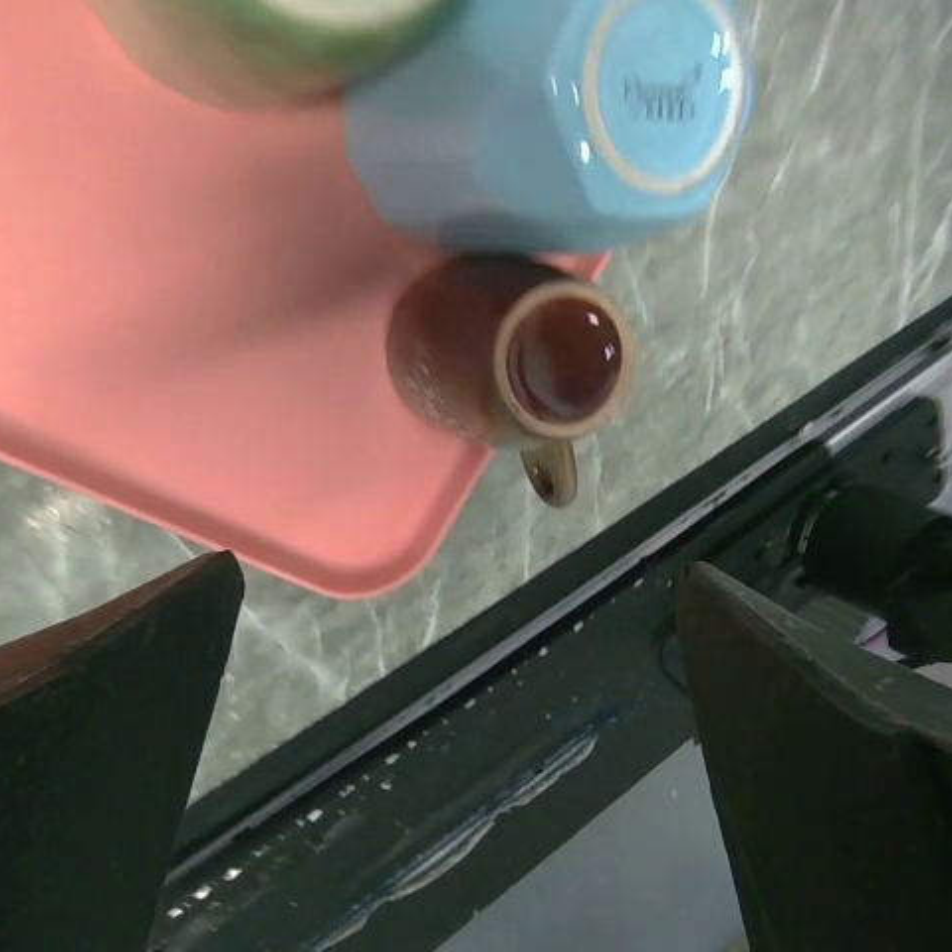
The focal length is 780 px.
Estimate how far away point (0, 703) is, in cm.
7.8
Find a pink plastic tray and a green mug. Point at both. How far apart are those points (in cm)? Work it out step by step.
Pink plastic tray: at (123, 286), depth ~ 23.4 cm
Green mug: at (242, 54), depth ~ 17.6 cm
Offset across the image ~ 6.7 cm
Depth offset = 23.4 - 17.6 = 5.8 cm
Straight-line distance = sqrt(offset across the image**2 + depth offset**2) = sqrt(6.7**2 + 5.8**2) = 8.9 cm
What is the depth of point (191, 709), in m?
0.126
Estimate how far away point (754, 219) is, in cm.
35.0
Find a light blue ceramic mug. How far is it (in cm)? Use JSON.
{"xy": [552, 123], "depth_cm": 17.1}
